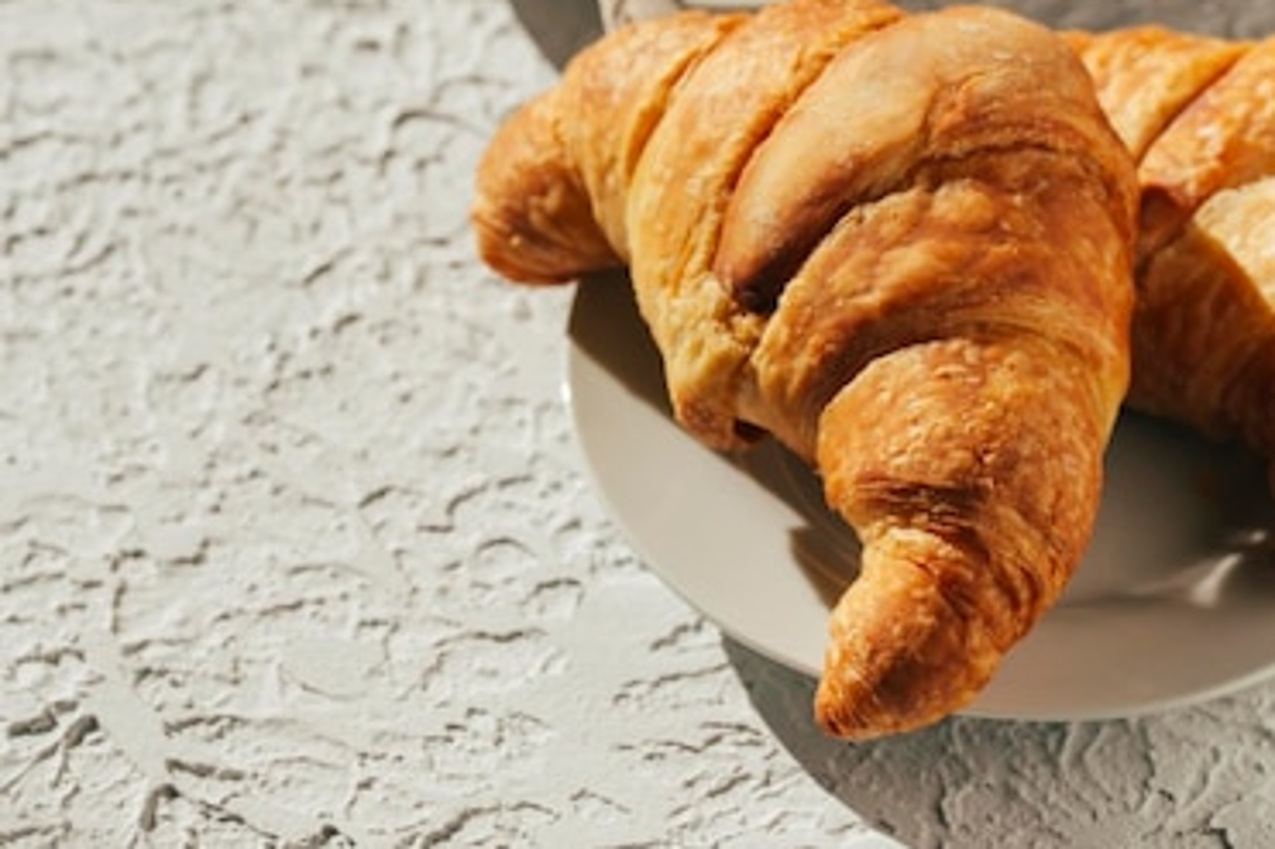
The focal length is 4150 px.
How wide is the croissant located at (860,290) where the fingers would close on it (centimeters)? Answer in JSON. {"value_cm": 8.1}
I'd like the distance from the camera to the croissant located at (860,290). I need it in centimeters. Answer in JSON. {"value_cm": 63.9}
